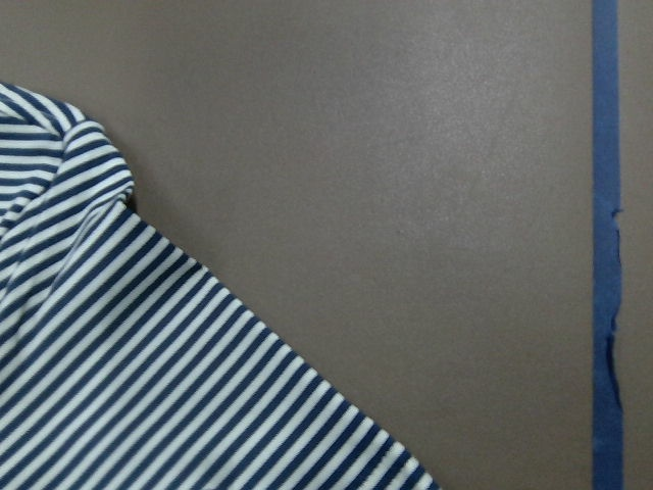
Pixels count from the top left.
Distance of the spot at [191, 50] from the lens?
19.8 centimeters from the camera.
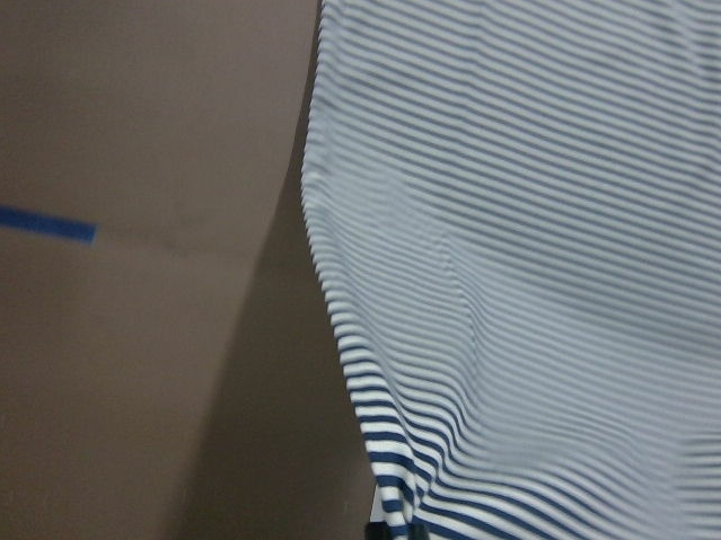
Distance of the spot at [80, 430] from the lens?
28.4 centimeters from the camera.
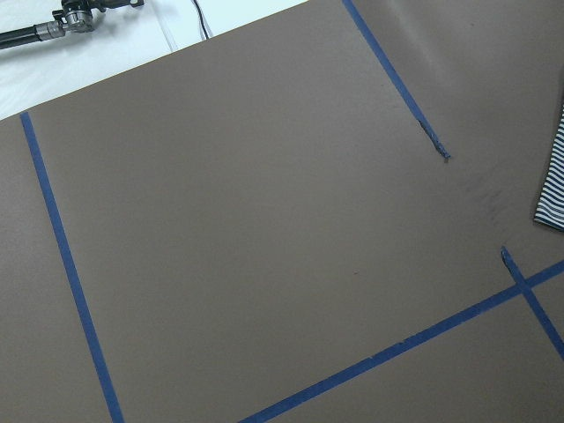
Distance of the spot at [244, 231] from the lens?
42.3 centimeters from the camera.
